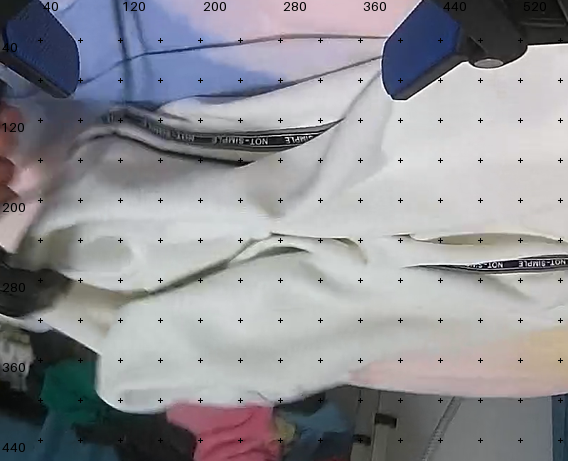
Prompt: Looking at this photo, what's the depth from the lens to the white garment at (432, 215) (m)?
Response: 0.386

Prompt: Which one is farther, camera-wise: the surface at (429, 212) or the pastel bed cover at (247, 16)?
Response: surface at (429, 212)

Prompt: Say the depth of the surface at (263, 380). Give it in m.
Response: 0.452

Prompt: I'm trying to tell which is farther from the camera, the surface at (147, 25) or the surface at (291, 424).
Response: surface at (291, 424)

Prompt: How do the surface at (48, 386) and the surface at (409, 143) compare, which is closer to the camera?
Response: surface at (409, 143)

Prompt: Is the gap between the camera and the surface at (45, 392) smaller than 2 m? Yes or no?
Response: Yes.

